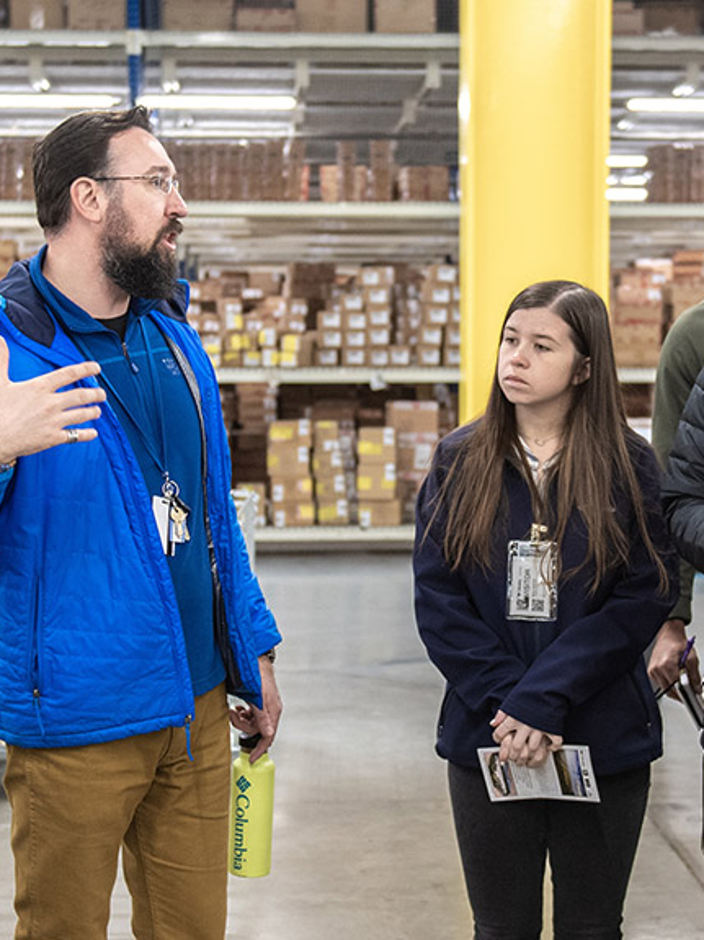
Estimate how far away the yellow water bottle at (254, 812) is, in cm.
252.9
